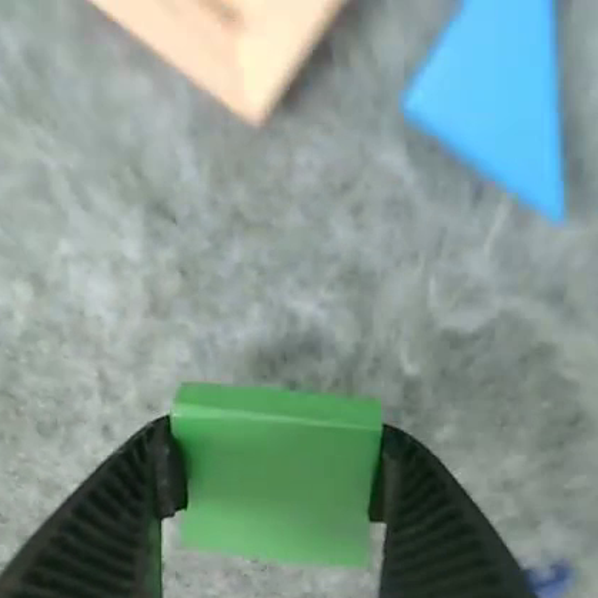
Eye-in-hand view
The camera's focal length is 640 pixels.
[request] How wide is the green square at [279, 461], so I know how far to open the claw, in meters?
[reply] 0.035
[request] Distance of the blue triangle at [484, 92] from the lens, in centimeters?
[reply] 10.2
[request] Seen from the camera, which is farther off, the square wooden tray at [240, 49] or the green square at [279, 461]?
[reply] green square
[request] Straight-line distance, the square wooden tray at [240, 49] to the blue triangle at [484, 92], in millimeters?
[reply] 39
